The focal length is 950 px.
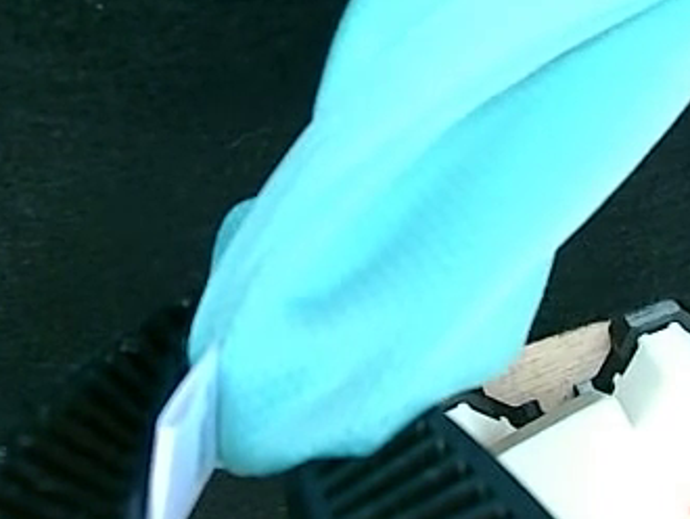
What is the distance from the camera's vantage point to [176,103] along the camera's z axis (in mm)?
164

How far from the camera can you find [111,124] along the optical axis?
0.165m

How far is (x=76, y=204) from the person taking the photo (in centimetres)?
17.5

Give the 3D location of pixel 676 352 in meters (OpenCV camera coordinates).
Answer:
(0.074, 0.021, 0.220)

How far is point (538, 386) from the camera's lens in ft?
0.767

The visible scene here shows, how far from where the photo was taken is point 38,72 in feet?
0.512

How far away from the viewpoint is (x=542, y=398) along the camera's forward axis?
0.237 metres

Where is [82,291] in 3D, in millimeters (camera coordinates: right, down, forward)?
(-52, 6, 188)

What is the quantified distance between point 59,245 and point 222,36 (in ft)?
0.176

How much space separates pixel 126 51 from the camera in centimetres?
15.6

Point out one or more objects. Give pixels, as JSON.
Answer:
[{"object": "teal shirt", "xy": [509, 137]}]

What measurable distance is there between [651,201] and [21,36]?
0.127 m

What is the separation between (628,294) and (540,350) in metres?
0.024

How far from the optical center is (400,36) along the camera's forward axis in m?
0.104
